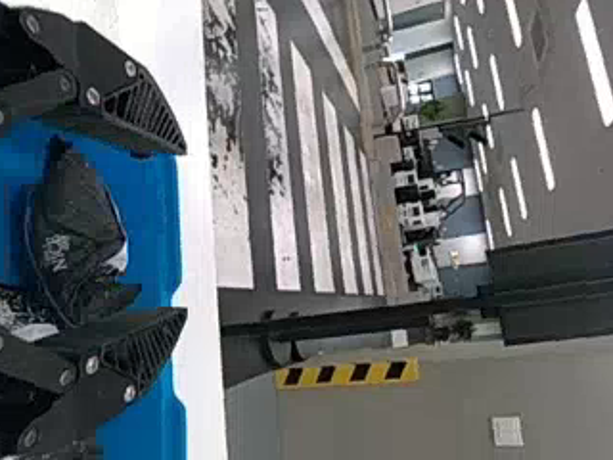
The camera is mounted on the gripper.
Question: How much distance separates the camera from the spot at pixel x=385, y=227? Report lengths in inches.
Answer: 287.8 inches

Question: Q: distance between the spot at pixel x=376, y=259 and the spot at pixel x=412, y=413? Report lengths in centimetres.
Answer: 413.0 centimetres

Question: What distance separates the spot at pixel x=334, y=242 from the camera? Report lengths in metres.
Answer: 4.042 metres

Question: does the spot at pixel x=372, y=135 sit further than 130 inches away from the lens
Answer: yes

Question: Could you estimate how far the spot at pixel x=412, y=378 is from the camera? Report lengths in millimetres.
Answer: 2110 millimetres

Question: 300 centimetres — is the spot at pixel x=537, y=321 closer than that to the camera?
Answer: yes

